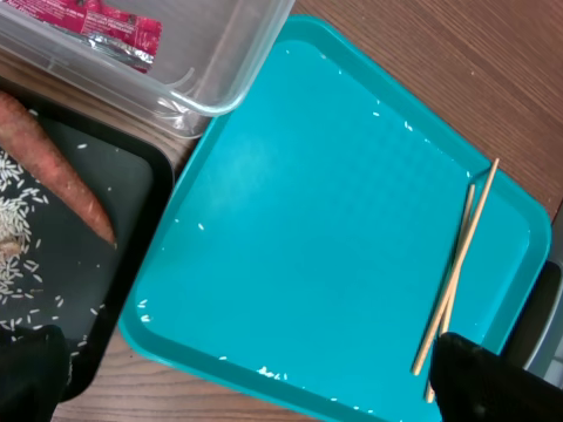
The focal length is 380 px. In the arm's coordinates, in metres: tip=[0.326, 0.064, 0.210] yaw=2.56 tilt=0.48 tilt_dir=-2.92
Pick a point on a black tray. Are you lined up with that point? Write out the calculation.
Black tray: at (89, 271)
Where the gripper would land: (158, 225)
Offset right in the picture ≈ -0.050 m
Offset up in the picture ≈ -0.034 m
Picture right, in the arm's axes = (cos(yaw), sin(yaw)) = (cos(2.56), sin(2.56)) = (-0.836, 0.549)
Picture up, in the arm's axes = (-sin(yaw), cos(yaw)) = (-0.549, -0.836)
Move = offset right × picture right + offset up × picture up = -0.050 × (-0.836, 0.549) + (-0.034) × (-0.549, -0.836) = (0.060, 0.001) m
Goal = tip + move = (0.326, 0.064) + (0.060, 0.001) = (0.386, 0.065) m
Length of the move = √(0.060² + 0.001²) = 0.060 m
Lined up (within 0.02 m)? 0.060 ≥ 0.02, so no
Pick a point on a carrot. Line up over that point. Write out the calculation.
Carrot: at (8, 123)
Where the gripper would land: (158, 225)
Offset right in the picture ≈ -0.090 m
Offset up in the picture ≈ 0.070 m
Picture right, in the arm's axes = (cos(yaw), sin(yaw)) = (cos(2.56), sin(2.56)) = (-0.836, 0.549)
Picture up, in the arm's axes = (-sin(yaw), cos(yaw)) = (-0.549, -0.836)
Move = offset right × picture right + offset up × picture up = -0.090 × (-0.836, 0.549) + 0.070 × (-0.549, -0.836) = (0.037, -0.108) m
Goal = tip + move = (0.326, 0.064) + (0.037, -0.108) = (0.363, -0.044) m
Length of the move = √(0.037² + (-0.108)²) = 0.114 m
Already lined up (within 0.02 m)? 0.114 ≥ 0.02, so no
